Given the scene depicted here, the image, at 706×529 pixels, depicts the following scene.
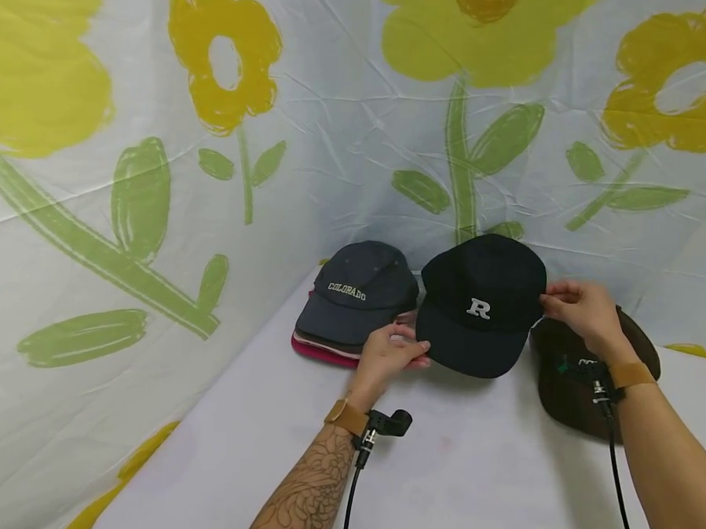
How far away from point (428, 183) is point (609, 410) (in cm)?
43.9

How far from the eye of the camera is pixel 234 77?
0.48 m

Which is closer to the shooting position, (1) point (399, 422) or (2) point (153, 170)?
(2) point (153, 170)

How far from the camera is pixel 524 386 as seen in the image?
0.59 metres

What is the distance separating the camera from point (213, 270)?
1.824 ft

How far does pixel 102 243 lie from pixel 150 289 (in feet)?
0.30

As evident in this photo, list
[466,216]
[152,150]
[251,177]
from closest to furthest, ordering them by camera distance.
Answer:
1. [152,150]
2. [251,177]
3. [466,216]

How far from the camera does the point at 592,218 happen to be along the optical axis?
1.764 ft

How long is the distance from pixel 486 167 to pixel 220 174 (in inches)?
15.38

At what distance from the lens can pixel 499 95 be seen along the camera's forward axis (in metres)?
0.48

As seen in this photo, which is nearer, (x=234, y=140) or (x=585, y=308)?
(x=585, y=308)

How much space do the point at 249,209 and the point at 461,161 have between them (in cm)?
34.4

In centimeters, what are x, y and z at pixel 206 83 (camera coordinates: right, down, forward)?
(-17.0, -23.5, 44.8)

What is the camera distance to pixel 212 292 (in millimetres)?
573

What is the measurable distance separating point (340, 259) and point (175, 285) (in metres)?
0.29

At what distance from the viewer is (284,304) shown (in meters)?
0.76

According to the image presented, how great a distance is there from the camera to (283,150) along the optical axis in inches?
23.87

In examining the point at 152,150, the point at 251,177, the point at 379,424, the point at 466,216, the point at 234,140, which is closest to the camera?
the point at 152,150

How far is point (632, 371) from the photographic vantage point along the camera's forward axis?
0.38 metres

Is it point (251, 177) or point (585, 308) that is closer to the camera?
point (585, 308)

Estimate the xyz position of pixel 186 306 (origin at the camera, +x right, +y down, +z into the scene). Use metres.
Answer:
(-0.227, 0.064, 0.533)

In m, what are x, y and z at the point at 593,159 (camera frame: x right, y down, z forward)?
(0.331, -0.162, 0.478)

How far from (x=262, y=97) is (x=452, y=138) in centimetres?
28.4
